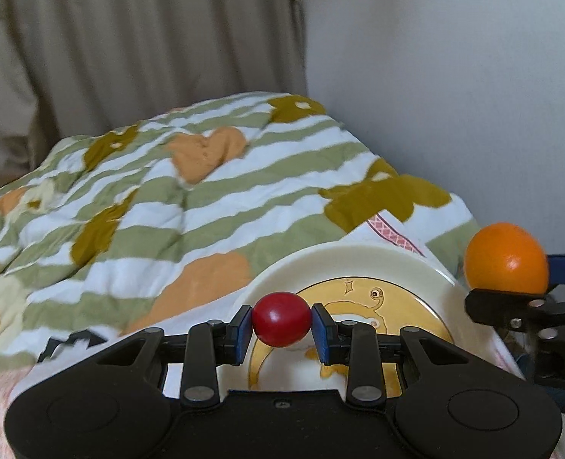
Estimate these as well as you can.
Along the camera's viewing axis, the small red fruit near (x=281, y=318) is 13.4 cm out.
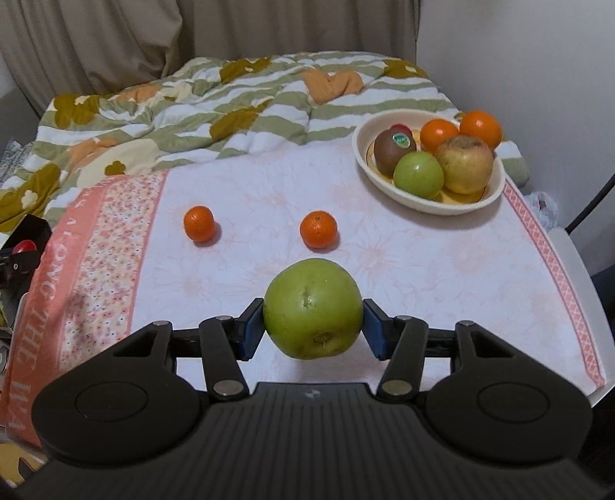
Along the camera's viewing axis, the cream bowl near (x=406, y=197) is 27.5 cm out.
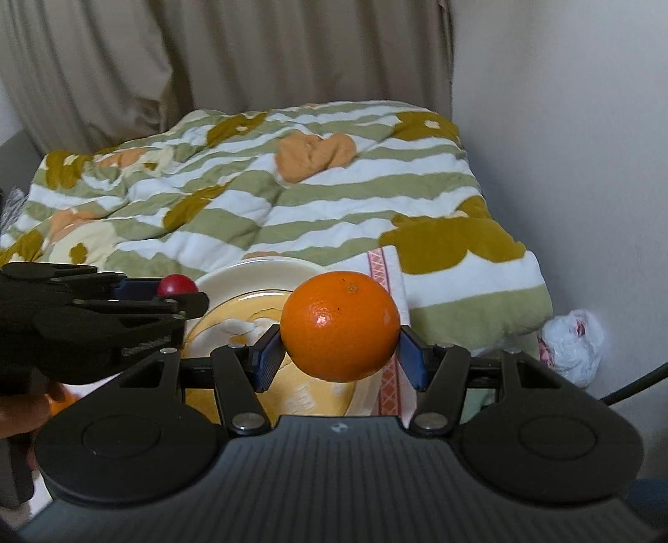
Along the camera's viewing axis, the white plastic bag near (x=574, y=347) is 46.4 cm out.
